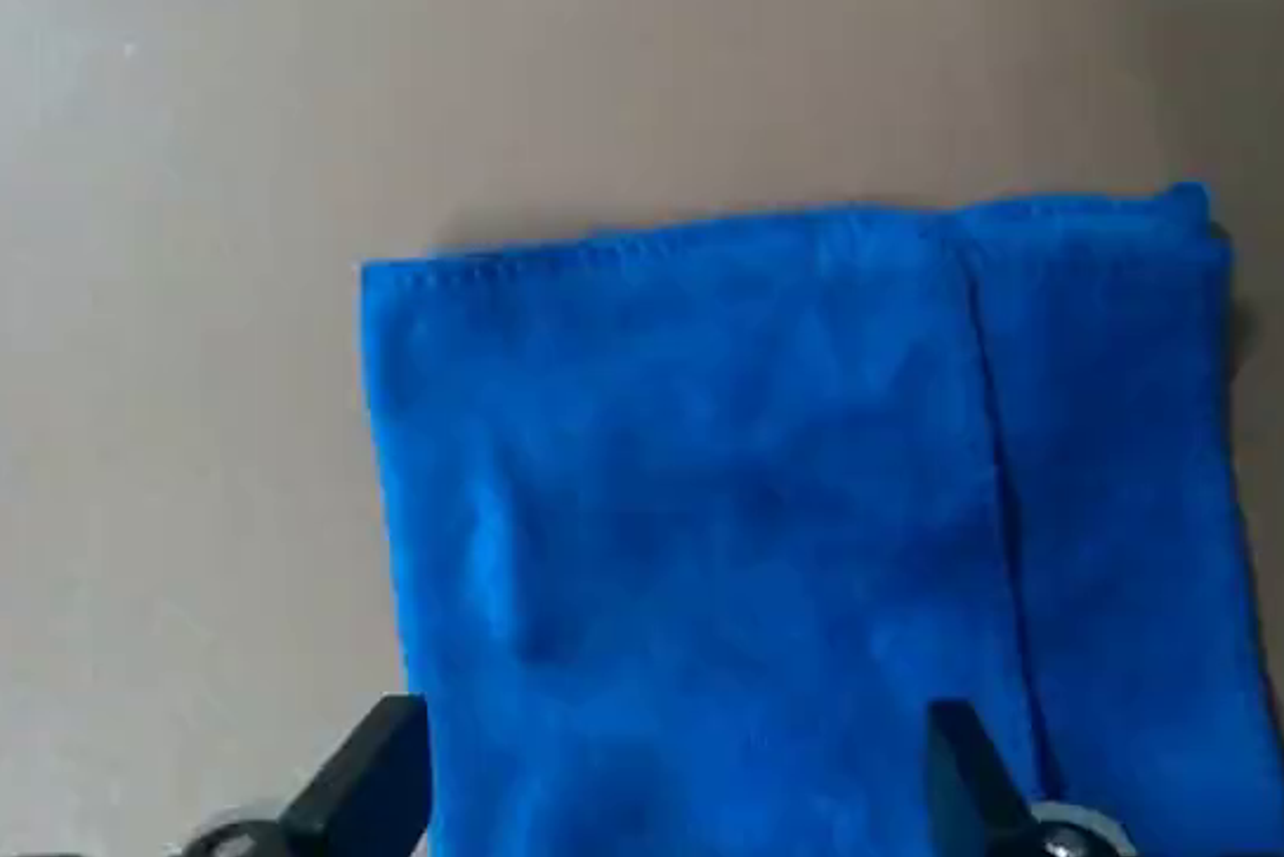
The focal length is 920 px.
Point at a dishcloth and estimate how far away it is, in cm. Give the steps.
Location: (732, 555)
Edge pixels: (397, 630), (1241, 531)
Size in pixels = √((1241 - 397)² + (630 - 531)²) = 850 px
Actual size ≈ 16.9 cm
Depth = focal length · actual size / size in pixels = 920 · 16.9 / 850 = 18.3 cm
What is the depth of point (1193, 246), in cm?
18.7
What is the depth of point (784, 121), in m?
0.19
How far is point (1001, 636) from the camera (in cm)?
17.8
